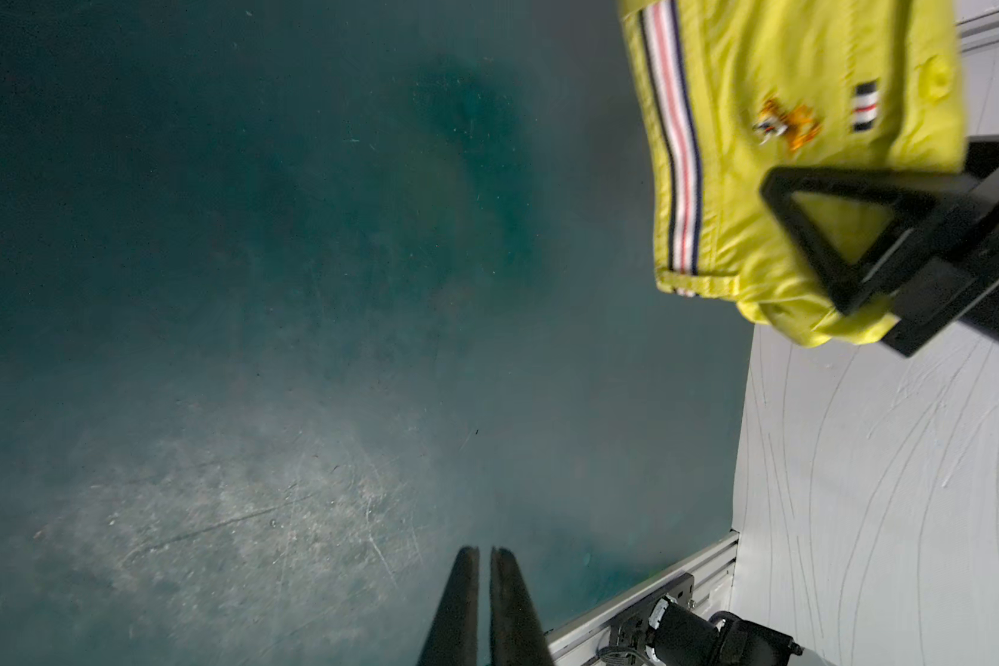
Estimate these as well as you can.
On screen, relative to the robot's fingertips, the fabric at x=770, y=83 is higher.
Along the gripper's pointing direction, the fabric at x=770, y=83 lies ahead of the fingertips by 184 mm.
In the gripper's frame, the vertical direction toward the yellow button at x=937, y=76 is up.
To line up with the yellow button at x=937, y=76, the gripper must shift right.
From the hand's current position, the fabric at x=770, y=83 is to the right.
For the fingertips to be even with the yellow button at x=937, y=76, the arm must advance 145 mm.
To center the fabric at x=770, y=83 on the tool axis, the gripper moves 148 mm right and 110 mm up.
